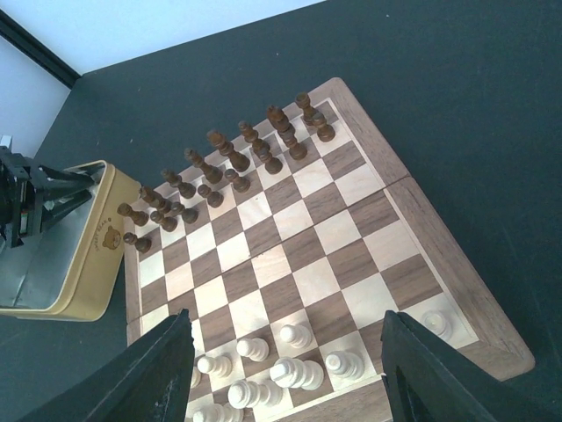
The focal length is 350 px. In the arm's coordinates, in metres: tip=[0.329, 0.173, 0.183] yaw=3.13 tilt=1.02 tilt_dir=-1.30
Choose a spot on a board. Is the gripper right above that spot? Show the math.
Board: pixel (335, 241)
Going straight down, the gripper lands at: (391, 373)
Offset right in the picture ~ -0.026 m
Offset up in the picture ~ 0.093 m
Picture right, in the arm's axes = (cos(yaw), sin(yaw)) = (cos(3.13), sin(3.13)) = (-1.000, 0.012)
Picture up, in the arm's axes = (-sin(yaw), cos(yaw)) = (-0.012, -1.000)
Move = offset right * picture right + offset up * picture up = -0.026 * (-1.000, 0.012) + 0.093 * (-0.012, -1.000) = (0.025, -0.093) m
New position = tip + move = (0.329, 0.173) + (0.025, -0.093) = (0.354, 0.080) m
Distance to move = sqrt(0.025**2 + (-0.093)**2) = 0.096 m
Lined up (within 0.02 m)? 0.096 >= 0.02, so no
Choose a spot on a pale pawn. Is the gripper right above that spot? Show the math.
Pale pawn: pixel (255, 349)
Going straight down, the gripper lands at: (391, 373)
Offset right in the picture ~ -0.085 m
Offset up in the picture ~ 0.015 m
Picture right, in the arm's axes = (cos(yaw), sin(yaw)) = (cos(3.13), sin(3.13)) = (-1.000, 0.012)
Picture up, in the arm's axes = (-sin(yaw), cos(yaw)) = (-0.012, -1.000)
Move = offset right * picture right + offset up * picture up = -0.085 * (-1.000, 0.012) + 0.015 * (-0.012, -1.000) = (0.085, -0.016) m
New position = tip + move = (0.329, 0.173) + (0.085, -0.016) = (0.414, 0.157) m
Distance to move = sqrt(0.085**2 + (-0.016)**2) = 0.086 m
Lined up (within 0.02 m)? 0.086 >= 0.02, so no
